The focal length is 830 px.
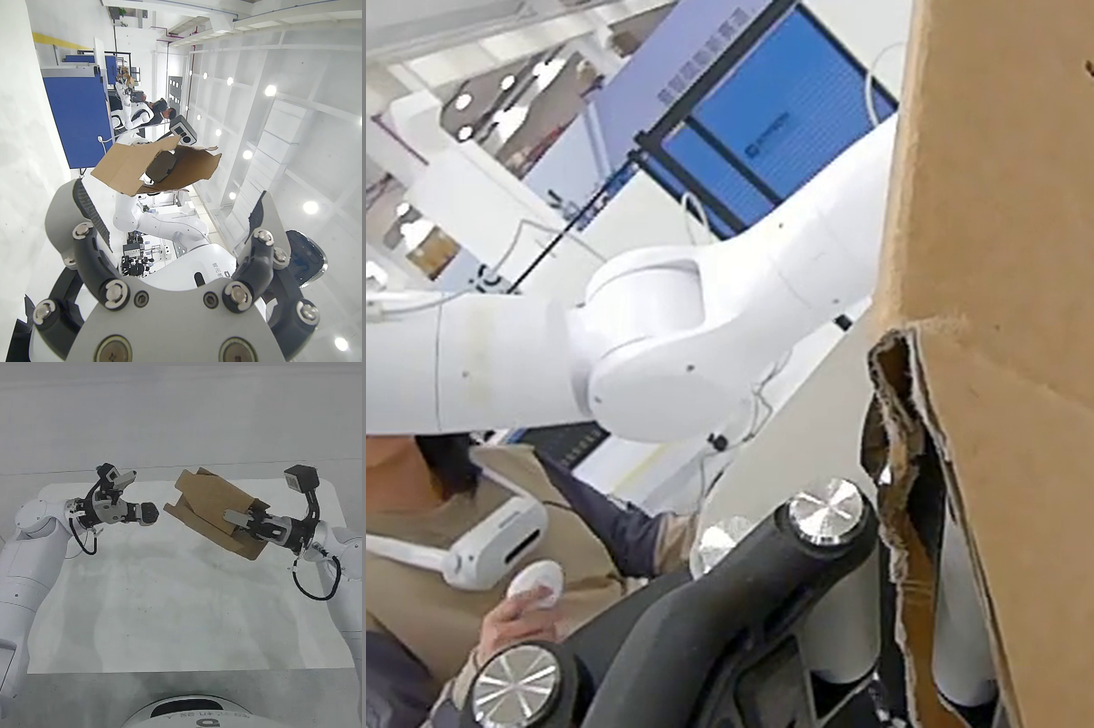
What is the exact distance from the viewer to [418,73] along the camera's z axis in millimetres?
5256

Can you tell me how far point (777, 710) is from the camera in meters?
0.091

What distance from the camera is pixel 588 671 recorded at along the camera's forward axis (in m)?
0.089

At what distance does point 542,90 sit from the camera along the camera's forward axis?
547.4 centimetres

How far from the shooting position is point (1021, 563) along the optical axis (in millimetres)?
64

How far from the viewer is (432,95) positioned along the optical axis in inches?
205.51
